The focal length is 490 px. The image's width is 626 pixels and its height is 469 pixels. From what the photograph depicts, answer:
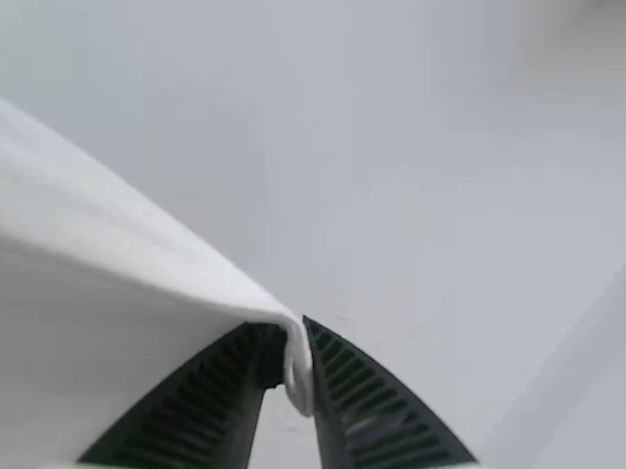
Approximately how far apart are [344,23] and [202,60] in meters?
0.09

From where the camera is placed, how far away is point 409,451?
82 millimetres

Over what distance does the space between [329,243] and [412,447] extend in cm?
25.5

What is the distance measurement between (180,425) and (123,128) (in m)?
0.22

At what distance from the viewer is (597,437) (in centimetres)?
31.5

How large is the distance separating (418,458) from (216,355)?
0.158ft

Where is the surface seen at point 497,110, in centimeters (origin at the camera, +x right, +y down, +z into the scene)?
(13.5, -9.0, 35.5)

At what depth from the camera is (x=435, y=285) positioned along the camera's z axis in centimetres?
33.7

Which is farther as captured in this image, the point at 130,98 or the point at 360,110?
the point at 360,110

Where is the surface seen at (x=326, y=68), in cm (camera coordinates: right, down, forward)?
(0.8, -10.3, 30.5)

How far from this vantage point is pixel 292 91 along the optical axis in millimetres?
301

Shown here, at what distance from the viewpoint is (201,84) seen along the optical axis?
0.918 ft

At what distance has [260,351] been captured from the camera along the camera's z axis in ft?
0.37

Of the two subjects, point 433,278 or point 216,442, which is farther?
point 433,278

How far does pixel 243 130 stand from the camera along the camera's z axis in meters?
0.30

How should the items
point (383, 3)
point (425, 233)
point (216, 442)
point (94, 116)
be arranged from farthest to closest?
1. point (425, 233)
2. point (383, 3)
3. point (94, 116)
4. point (216, 442)

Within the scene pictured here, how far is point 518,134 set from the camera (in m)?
0.35
